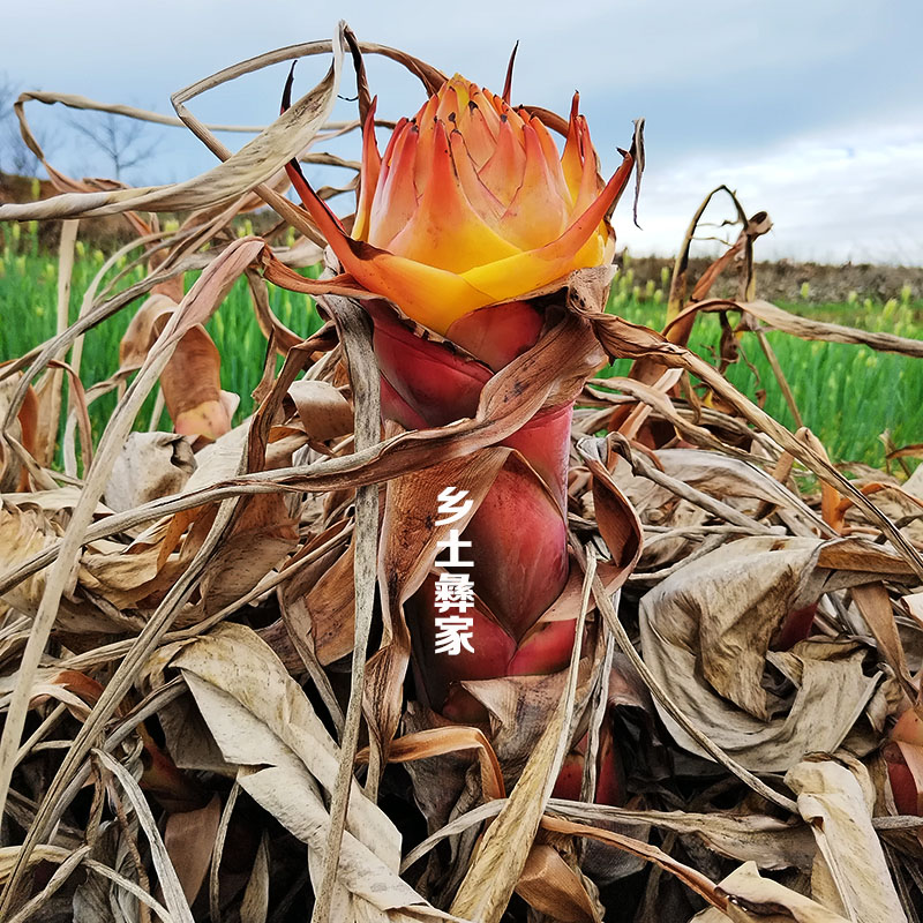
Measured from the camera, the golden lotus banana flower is thirty-four inches away.
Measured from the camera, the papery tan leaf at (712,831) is forty inches away.
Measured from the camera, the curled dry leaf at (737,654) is forty-four inches away.
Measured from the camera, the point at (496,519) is thirty-eight inches away.
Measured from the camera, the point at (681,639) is forty-six inches away.
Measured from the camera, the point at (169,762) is forty-three inches away.
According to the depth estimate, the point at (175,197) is thirty-two inches from the camera.
